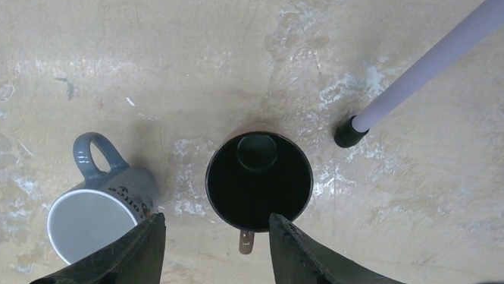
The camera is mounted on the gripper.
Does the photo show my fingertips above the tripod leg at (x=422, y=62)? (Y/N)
N

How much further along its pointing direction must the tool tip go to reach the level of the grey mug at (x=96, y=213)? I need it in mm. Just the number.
55

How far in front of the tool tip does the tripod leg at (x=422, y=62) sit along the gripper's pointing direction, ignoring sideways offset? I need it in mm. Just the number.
90

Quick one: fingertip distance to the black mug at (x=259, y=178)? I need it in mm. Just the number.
143

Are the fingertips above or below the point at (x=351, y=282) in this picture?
above

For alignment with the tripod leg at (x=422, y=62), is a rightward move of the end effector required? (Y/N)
Y

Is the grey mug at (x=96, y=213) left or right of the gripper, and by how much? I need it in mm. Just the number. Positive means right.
-82

